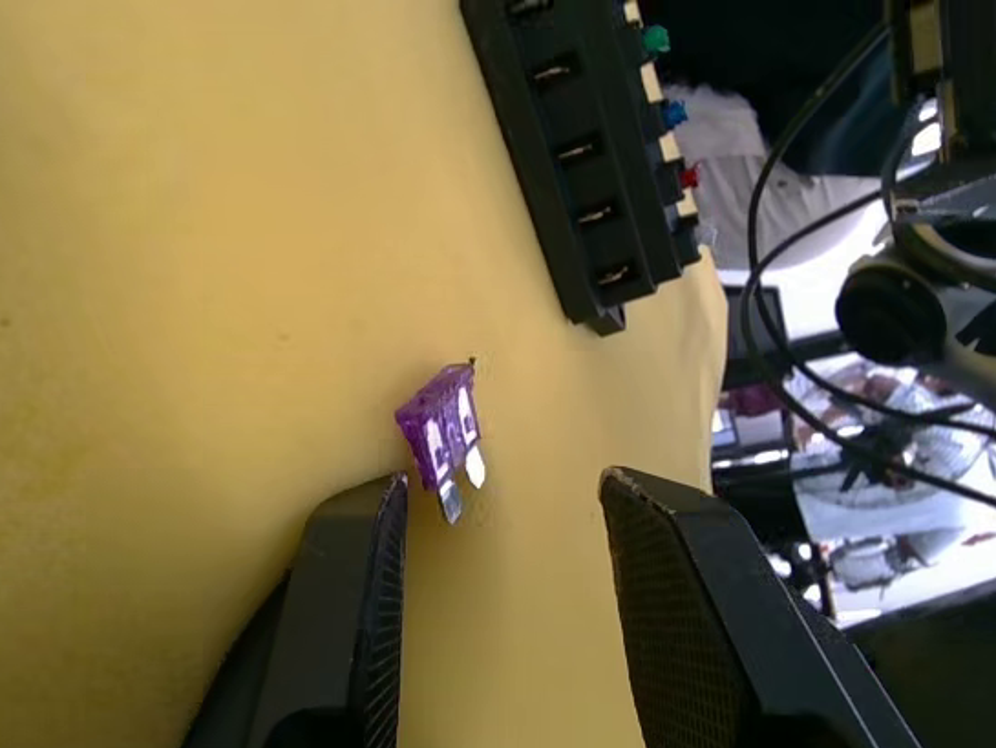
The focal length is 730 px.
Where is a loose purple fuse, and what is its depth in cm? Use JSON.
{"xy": [445, 425], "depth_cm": 10.7}
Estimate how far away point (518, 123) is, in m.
0.167
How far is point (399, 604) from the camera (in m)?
0.081
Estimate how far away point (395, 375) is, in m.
0.106
